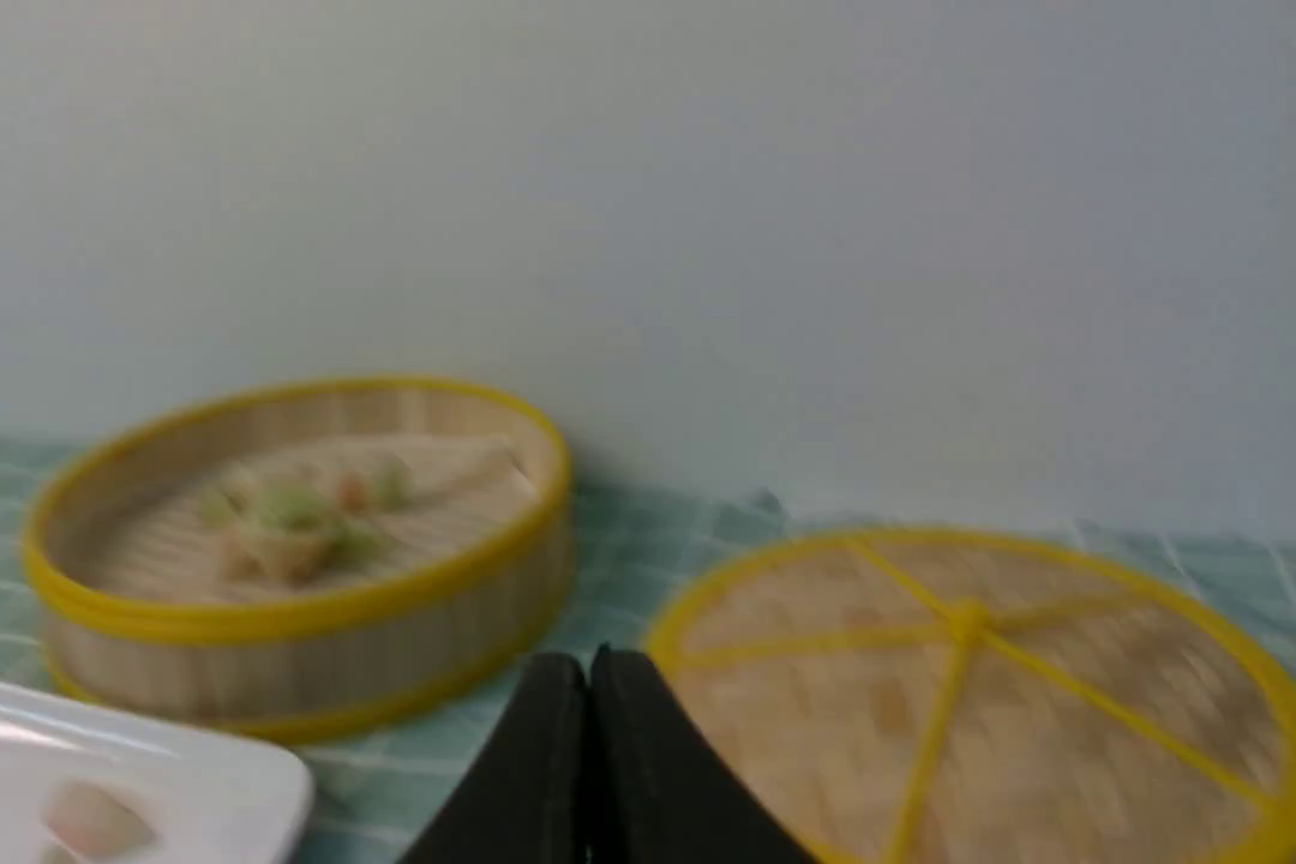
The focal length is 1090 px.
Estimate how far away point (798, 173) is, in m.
0.535
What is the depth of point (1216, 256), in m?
0.504
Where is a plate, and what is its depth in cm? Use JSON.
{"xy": [1, 769], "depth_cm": 42.6}
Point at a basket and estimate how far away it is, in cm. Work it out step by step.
Position in the image: (300, 653)
Edge pixels: (41, 614), (570, 508)
Span in pixels = √((570 - 41)² + (614 - 508)²) = 540 px
True span ≈ 23.7 cm
Depth = focal length × true span / span in pixels = 1090 × 23.7 / 540 = 47.8 cm
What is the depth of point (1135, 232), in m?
0.508
